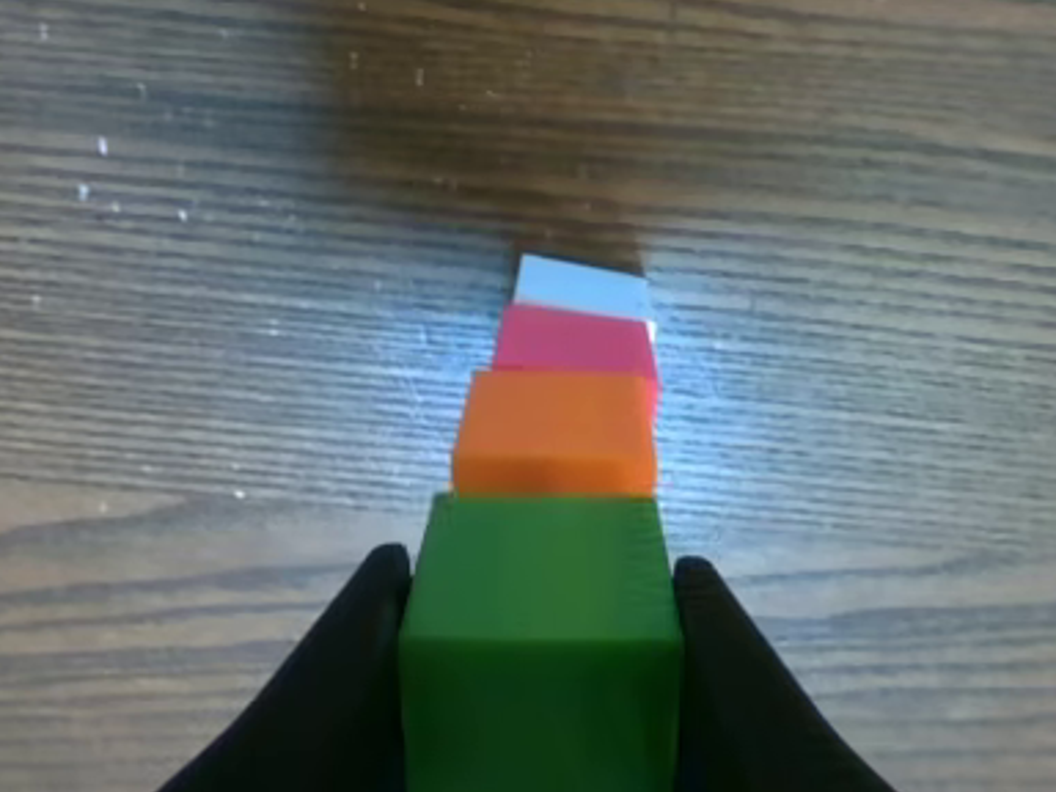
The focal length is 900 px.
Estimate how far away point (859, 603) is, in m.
0.208
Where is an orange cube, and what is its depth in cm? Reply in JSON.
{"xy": [556, 424], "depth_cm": 11.5}
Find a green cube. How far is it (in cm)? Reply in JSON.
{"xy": [537, 628], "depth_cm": 7.8}
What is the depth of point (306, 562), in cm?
20.9
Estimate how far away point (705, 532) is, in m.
0.203
